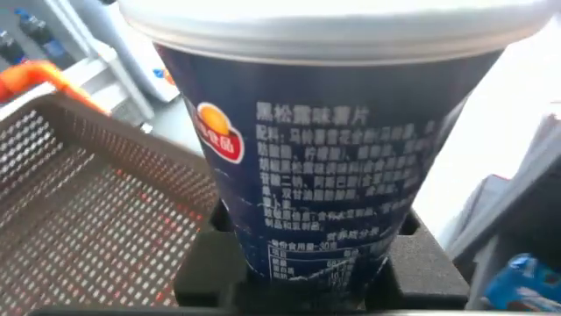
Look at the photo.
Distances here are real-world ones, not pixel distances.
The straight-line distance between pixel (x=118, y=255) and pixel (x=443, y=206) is 1.255 m.
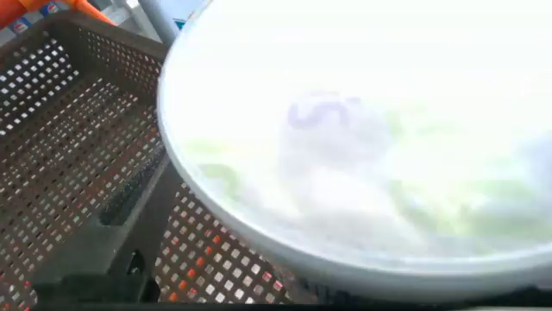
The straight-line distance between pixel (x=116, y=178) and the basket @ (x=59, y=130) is 0.128 m.
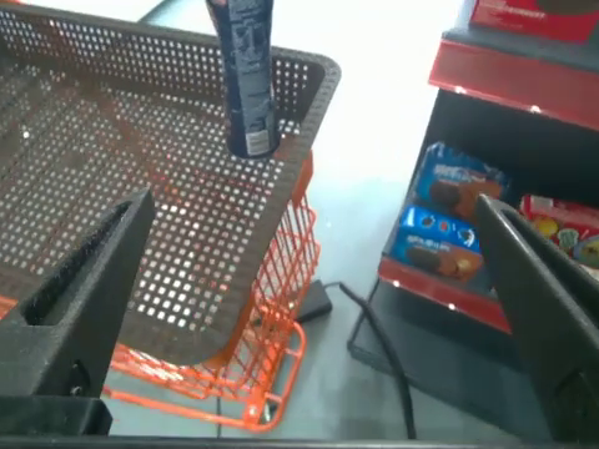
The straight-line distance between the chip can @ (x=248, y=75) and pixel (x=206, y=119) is 0.157 m.
